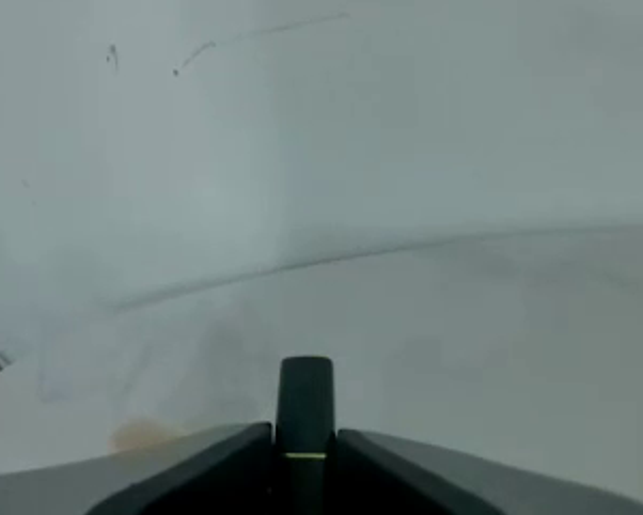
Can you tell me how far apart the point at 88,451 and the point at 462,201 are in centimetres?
30.5

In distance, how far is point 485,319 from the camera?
0.176m

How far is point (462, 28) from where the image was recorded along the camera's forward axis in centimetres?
16.7

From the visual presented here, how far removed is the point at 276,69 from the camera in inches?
8.03

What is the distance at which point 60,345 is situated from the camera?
0.251 meters

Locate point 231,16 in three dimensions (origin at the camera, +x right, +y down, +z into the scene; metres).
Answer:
(-0.061, -0.167, 0.187)

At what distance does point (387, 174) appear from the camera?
228 mm

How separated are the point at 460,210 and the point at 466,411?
14.6 centimetres

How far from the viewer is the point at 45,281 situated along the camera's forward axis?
0.424 meters

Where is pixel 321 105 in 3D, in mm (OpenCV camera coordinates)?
(0, -106, 212)

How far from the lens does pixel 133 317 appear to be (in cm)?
26.3

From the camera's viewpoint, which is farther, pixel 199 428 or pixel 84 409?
pixel 84 409

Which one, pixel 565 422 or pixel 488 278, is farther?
pixel 488 278

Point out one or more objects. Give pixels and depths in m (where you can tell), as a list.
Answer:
- white oval table [592, 340]: 0.142 m
- thin gold band [306, 456]

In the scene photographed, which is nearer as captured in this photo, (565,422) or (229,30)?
(565,422)

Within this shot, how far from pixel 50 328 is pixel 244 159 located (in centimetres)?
59.5

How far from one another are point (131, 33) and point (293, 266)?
240mm

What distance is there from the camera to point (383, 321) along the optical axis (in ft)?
0.641
